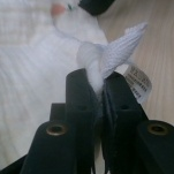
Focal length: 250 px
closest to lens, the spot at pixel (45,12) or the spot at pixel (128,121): The spot at pixel (128,121)
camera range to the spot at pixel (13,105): 154 millimeters
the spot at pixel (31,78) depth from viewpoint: 168 millimeters
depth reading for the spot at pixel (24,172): 56 millimeters
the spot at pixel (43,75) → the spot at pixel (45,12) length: 56 millimeters
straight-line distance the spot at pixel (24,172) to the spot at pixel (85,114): 28 millimeters
